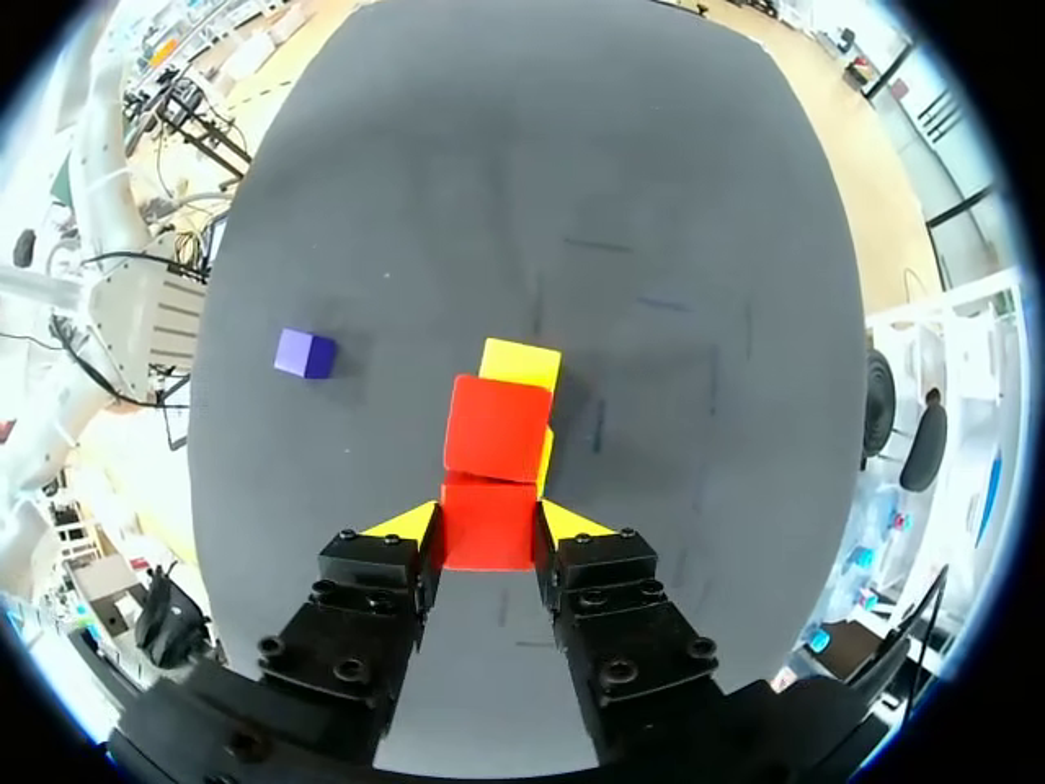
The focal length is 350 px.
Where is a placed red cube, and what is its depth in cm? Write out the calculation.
Location: (498, 417)
Edges: (448, 421), (544, 437)
Size in the image = sqrt((544 - 448)**2 + (437 - 421)**2) = 97 px
Physical size ~ 2.9 cm
Distance from the camera = focal length * physical size / size in the image = 350 * 2.9 / 97 = 10.5 cm
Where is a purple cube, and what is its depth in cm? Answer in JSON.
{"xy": [306, 355], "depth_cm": 20.3}
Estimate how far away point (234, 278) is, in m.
0.25
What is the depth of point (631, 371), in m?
0.22
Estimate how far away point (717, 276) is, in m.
0.21
